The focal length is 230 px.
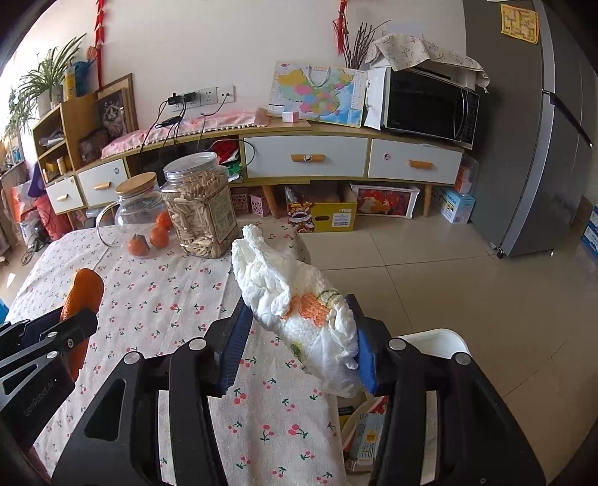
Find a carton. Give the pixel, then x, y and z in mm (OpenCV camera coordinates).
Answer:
(368, 433), at (120, 328, 283)

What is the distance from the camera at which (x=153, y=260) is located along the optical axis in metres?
0.342

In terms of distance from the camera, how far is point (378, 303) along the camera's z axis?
0.660 metres

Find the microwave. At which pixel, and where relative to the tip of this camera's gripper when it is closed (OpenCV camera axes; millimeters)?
[429, 104], offset (494, -564, 523)

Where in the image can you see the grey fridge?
[541, 131]

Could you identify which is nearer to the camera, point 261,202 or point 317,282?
point 317,282

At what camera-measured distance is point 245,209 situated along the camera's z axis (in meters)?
1.069

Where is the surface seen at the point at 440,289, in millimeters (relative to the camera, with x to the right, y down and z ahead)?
(492, 160, 686)

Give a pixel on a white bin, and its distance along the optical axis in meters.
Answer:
(437, 338), 0.290 meters

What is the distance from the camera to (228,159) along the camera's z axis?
33.03 inches

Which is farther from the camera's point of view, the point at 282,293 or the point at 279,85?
the point at 279,85

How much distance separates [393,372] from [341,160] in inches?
34.26

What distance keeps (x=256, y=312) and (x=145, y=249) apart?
355 mm

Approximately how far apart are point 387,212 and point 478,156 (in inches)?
23.87

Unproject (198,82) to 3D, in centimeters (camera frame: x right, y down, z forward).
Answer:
(-47.7, -76.5, 82.0)

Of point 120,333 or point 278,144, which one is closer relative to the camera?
point 120,333

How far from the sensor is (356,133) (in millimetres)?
785

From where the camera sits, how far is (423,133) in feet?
2.387

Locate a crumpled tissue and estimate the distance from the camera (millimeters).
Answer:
(299, 306), 95 millimeters

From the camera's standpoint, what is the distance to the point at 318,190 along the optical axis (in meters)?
1.035

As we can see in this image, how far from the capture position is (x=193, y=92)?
2.774 ft

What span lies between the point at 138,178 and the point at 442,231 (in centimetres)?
116.4
